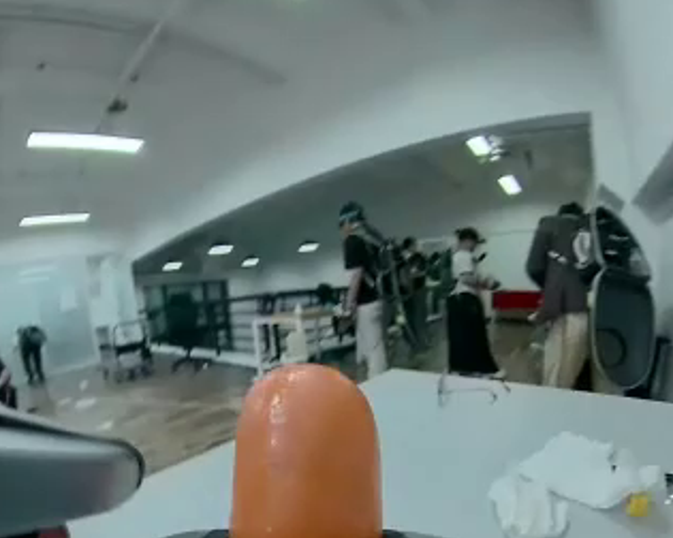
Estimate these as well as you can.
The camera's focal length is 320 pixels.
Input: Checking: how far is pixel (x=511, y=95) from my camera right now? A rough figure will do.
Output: Around 2.2 m.
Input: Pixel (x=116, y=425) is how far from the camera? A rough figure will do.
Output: Around 2.2 m.
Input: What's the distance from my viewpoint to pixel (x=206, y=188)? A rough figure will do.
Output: Around 4.5 m.
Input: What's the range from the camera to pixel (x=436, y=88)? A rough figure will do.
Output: Around 2.5 m.
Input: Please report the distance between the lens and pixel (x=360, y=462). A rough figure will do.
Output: Around 0.1 m.
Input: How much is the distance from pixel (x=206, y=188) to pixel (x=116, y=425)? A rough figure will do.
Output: Around 3.4 m.
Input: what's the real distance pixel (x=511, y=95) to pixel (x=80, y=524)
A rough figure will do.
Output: Around 2.9 m.
